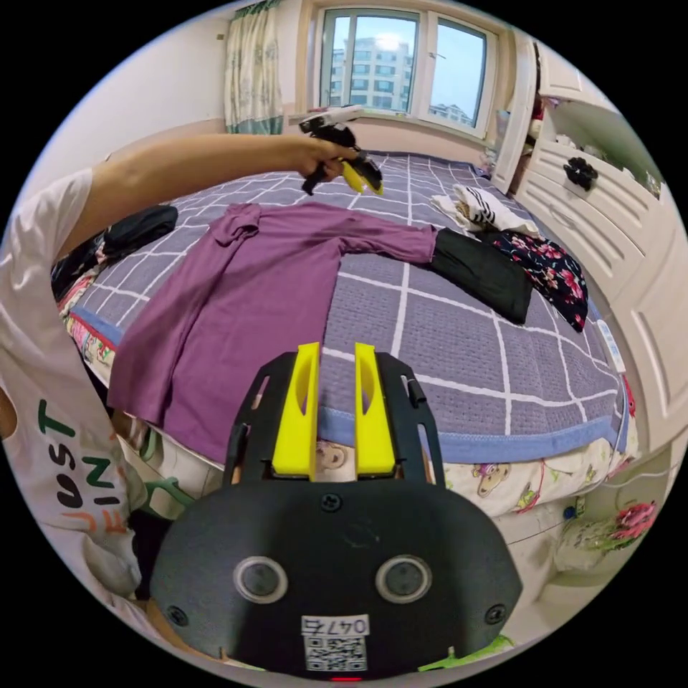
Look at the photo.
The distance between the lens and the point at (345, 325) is 29 cm.
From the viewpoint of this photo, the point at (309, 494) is 5 cm away.
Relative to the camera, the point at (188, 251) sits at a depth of 40 cm.
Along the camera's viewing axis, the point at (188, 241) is 42 cm out.
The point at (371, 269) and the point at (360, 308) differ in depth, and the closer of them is the point at (360, 308).
